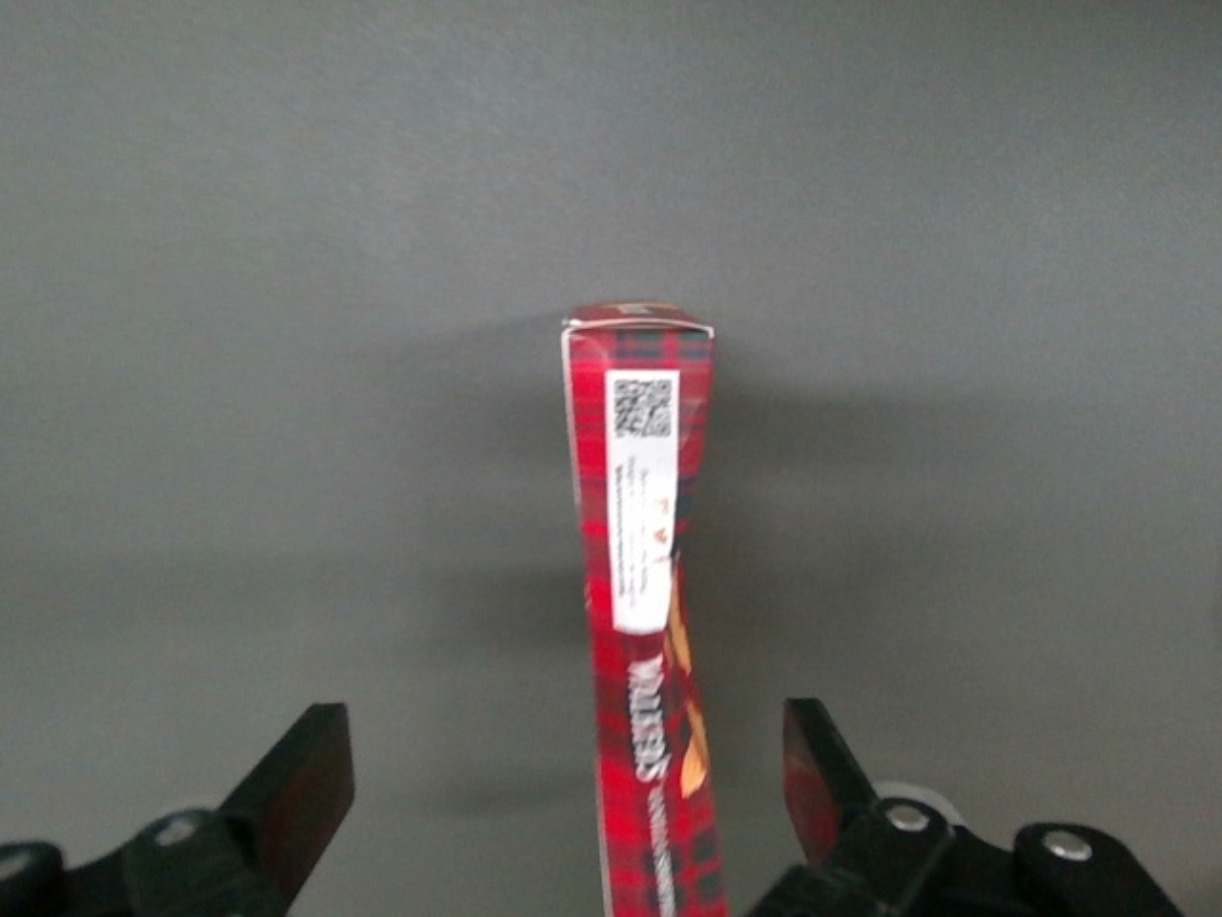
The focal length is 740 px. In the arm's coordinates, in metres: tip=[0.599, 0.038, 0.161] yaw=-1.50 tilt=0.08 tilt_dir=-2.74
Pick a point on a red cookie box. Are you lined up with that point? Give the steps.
Red cookie box: pixel (648, 631)
Where the gripper would land: (575, 505)
Offset right in the picture ≈ 0.023 m
Offset up in the picture ≈ -0.005 m
Picture right, in the arm's axes = (cos(yaw), sin(yaw)) = (cos(-1.50), sin(-1.50)) = (0.071, -0.997)
Picture up, in the arm's axes = (-sin(yaw), cos(yaw)) = (0.997, 0.071)
Move = offset right × picture right + offset up × picture up = 0.023 × (0.071, -0.997) + (-0.005) × (0.997, 0.071) = (-0.003, -0.023) m
New position = tip + move = (0.599, 0.038) + (-0.003, -0.023) = (0.596, 0.015) m
Length of the move = √((-0.003)² + (-0.023)²) = 0.023 m
Lined up (within 0.02 m)? 0.023 ≥ 0.02, so no
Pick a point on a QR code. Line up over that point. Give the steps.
QR code: pixel (642, 407)
Where the gripper would land: (575, 505)
Offset right in the picture ≈ 0.021 m
Offset up in the picture ≈ 0.059 m
Picture right, in the arm's axes = (cos(yaw), sin(yaw)) = (cos(-1.50), sin(-1.50)) = (0.071, -0.997)
Picture up, in the arm's axes = (-sin(yaw), cos(yaw)) = (0.997, 0.071)
Move = offset right × picture right + offset up × picture up = 0.021 × (0.071, -0.997) + 0.059 × (0.997, 0.071) = (0.060, -0.017) m
New position = tip + move = (0.599, 0.038) + (0.060, -0.017) = (0.659, 0.021) m
Length of the move = √(0.060² + (-0.017)²) = 0.062 m
Lined up before the move (within 0.02 m)? 0.062 ≥ 0.02, so no
